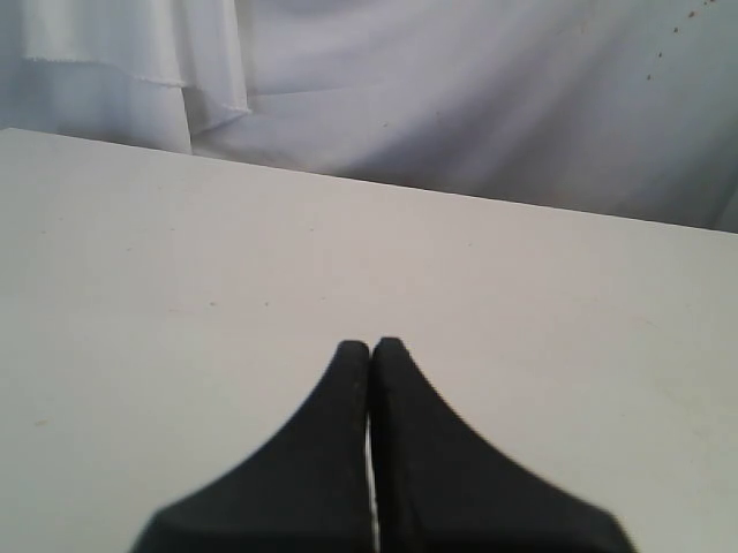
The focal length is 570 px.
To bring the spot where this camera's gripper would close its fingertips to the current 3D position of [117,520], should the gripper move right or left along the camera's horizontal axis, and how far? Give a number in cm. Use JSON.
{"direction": "left", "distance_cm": 12.8}

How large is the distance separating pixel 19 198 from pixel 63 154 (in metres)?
0.121

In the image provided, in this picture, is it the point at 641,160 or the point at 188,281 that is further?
the point at 641,160

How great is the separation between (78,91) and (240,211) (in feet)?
1.220

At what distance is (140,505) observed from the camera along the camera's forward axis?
0.299 m

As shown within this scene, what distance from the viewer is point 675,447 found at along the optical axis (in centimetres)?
37.1

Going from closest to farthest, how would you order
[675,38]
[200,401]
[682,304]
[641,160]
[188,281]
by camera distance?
[200,401] → [188,281] → [682,304] → [675,38] → [641,160]

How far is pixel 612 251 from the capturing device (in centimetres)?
60.3

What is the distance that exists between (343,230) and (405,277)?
0.325ft

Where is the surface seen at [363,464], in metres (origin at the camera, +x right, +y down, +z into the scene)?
(0.000, 0.027, 0.071)

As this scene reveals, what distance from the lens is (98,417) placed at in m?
0.346

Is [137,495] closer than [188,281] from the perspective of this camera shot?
Yes

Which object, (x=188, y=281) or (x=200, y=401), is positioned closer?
(x=200, y=401)

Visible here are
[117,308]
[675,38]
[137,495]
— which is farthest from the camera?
[675,38]

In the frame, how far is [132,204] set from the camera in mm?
587

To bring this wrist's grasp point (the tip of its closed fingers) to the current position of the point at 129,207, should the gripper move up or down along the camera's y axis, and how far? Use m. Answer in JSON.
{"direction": "up", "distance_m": 0.076}

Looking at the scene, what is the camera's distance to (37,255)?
1.605 feet

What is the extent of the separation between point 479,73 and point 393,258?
371mm

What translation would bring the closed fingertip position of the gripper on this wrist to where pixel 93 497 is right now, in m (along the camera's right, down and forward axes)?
(-0.145, 0.097, 0.181)

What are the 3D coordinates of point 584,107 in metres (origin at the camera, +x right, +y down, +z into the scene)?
(0.307, -0.203, 0.807)

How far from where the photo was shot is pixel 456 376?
1.340 ft

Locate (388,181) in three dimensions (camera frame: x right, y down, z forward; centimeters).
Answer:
(3.2, -10.7, 86.8)

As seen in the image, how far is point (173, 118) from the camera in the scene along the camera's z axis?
796 mm

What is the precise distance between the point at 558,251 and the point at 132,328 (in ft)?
1.354

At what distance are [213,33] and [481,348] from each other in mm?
582

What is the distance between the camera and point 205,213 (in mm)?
586

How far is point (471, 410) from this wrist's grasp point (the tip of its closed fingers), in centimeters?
28.0
